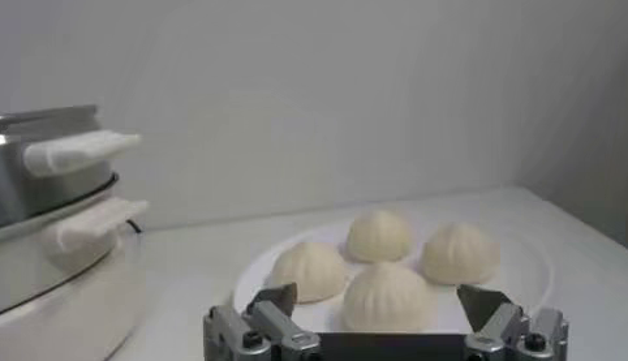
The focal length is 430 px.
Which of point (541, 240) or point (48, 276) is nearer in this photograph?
point (48, 276)

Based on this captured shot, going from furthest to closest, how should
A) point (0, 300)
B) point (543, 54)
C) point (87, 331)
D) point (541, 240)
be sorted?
point (543, 54) > point (541, 240) > point (87, 331) > point (0, 300)

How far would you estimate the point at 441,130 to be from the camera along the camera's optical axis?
696 millimetres

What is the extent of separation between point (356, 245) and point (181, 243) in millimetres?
315

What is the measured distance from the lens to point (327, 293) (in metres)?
0.445

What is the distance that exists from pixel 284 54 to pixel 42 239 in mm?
443

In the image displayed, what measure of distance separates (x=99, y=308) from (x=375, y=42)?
0.511 m

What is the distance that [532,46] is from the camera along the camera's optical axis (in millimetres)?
657

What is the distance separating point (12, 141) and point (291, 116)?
420 millimetres

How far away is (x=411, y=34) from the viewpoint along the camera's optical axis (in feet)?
2.154

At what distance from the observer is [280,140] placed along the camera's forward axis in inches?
27.68

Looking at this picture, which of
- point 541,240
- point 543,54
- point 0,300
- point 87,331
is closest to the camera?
point 0,300

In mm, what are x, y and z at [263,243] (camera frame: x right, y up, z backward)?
(-75, -95, -658)

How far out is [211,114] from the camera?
696 millimetres

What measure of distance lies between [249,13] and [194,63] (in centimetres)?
11.3

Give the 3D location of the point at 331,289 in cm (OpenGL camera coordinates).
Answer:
(1.9, -11.4, -44.4)

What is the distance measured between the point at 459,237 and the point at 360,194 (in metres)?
0.319

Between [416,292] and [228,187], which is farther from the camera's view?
[228,187]

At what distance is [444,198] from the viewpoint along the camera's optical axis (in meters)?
0.726

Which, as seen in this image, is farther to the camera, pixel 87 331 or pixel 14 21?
pixel 14 21

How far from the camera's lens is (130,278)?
1.423ft

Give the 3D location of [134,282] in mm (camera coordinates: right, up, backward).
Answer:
(-177, -101, -441)

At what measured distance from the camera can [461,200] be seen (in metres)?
0.713
